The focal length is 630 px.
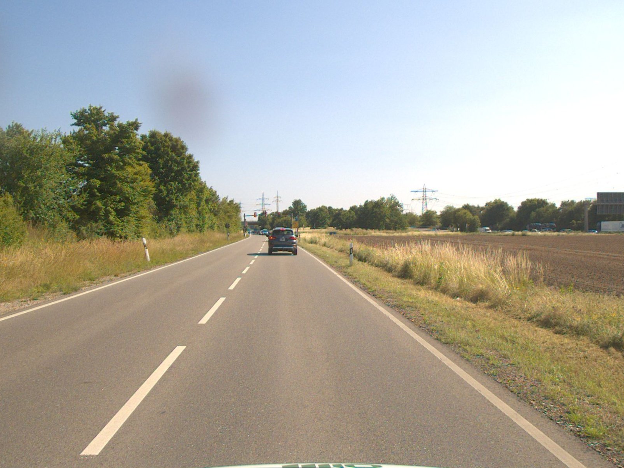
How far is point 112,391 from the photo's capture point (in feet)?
19.4

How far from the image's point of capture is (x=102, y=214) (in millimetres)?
31685

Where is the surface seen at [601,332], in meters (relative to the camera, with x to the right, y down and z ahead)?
(4.33, 1.39, 9.50)

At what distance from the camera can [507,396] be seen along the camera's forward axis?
5994 mm

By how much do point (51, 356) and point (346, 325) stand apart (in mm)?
4601

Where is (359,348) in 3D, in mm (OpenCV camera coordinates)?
(626, 1427, 8286)

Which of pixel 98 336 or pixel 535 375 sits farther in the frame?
pixel 98 336

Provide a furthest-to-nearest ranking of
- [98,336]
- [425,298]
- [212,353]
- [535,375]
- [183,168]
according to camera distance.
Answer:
[183,168] > [425,298] > [98,336] > [212,353] > [535,375]

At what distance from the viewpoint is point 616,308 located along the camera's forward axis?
36.0 feet

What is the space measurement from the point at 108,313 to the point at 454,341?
6.09 m

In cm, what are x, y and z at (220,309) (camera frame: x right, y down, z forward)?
(-174, 137, 1194)

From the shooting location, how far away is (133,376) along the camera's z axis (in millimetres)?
6454

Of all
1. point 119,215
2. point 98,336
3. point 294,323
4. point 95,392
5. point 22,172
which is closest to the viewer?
point 95,392

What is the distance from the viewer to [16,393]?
572 cm

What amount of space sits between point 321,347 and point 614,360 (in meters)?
3.63

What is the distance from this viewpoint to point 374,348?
26.7 ft

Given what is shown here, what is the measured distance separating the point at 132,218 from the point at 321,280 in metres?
18.3

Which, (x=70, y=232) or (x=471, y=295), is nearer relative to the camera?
(x=471, y=295)

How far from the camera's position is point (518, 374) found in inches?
272

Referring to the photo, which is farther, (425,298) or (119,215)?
(119,215)

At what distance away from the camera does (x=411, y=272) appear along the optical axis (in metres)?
22.2

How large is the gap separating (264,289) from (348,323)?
19.1ft

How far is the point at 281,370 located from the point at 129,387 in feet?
5.33
